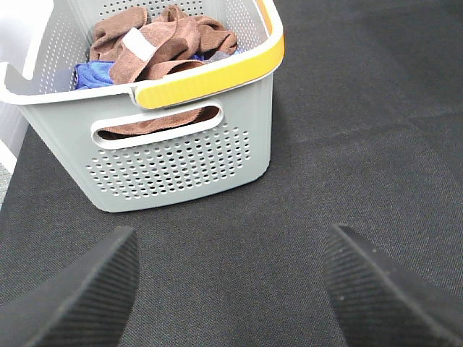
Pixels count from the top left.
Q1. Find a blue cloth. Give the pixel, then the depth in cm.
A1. x=90, y=72, 50 cm

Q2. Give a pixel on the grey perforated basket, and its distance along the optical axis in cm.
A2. x=180, y=162, 38 cm

